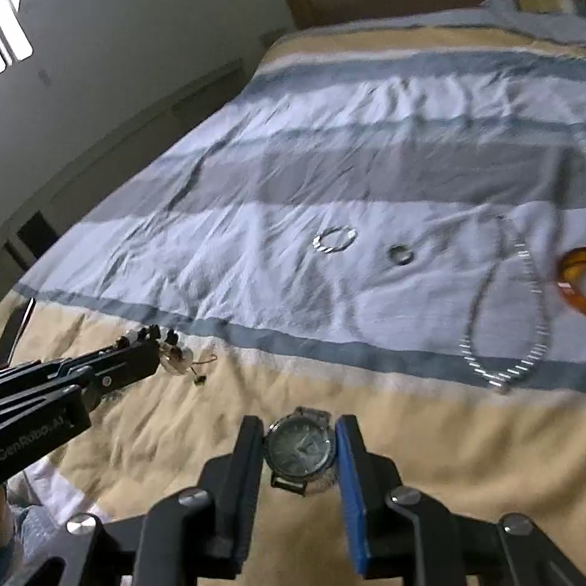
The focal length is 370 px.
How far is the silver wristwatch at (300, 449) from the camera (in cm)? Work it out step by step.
Real size ≈ 2.8 cm
Opposite edges: (300, 406), (300, 495)
Size in pixels = 495 - 406 = 89 px
Distance from the camera = focal length × real size / size in pixels = 370 × 2.8 / 89 = 11.6 cm
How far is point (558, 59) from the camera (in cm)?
64.6
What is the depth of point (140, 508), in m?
0.232
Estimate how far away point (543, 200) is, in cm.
29.6
